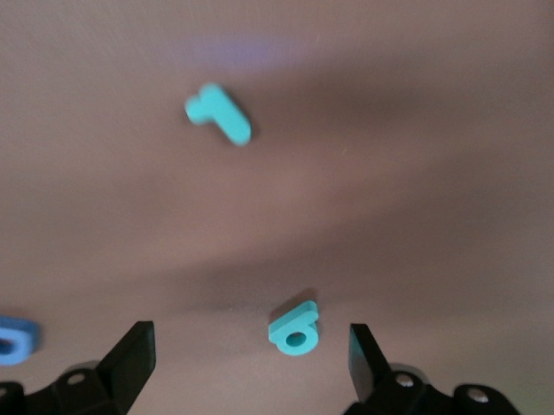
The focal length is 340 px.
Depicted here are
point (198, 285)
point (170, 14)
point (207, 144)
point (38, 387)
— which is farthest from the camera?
point (38, 387)

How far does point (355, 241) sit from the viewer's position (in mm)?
173

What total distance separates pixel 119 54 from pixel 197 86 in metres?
0.032

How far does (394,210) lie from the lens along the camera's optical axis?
166mm

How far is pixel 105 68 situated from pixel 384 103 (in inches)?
4.55

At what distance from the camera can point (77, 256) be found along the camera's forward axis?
0.566 feet

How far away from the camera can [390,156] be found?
0.507 ft

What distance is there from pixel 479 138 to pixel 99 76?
0.165 meters

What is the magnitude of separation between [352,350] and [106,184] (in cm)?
13.1

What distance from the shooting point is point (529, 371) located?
215 millimetres

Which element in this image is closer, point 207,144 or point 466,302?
point 207,144

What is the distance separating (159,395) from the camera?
0.711 feet

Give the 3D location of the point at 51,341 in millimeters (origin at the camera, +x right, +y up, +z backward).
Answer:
(-130, -78, -196)

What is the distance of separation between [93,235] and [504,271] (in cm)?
21.4

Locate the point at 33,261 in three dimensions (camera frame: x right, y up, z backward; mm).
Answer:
(-124, -28, -173)

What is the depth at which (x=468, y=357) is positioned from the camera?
0.685 ft

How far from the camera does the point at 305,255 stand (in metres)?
0.175

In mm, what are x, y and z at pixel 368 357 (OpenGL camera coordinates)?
(32, -52, -119)

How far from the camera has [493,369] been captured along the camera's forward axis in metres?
0.214

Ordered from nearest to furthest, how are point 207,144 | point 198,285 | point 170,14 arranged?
point 170,14 → point 207,144 → point 198,285

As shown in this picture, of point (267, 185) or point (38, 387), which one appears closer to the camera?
point (267, 185)

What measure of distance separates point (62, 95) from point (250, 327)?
0.147 metres

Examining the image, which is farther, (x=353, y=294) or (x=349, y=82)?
(x=353, y=294)
